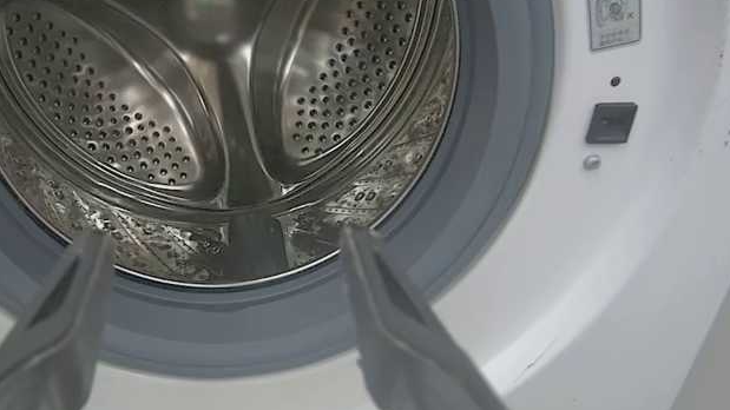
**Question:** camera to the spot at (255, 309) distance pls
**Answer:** The camera is 0.399 meters from the spot at (255, 309).

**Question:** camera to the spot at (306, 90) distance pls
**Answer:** The camera is 0.693 meters from the spot at (306, 90).

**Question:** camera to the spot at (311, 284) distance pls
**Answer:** The camera is 0.416 meters from the spot at (311, 284).

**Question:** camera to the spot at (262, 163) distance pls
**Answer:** The camera is 0.723 meters from the spot at (262, 163).

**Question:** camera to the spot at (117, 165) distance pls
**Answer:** The camera is 0.689 meters from the spot at (117, 165).

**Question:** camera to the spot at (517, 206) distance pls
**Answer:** The camera is 0.354 meters from the spot at (517, 206).

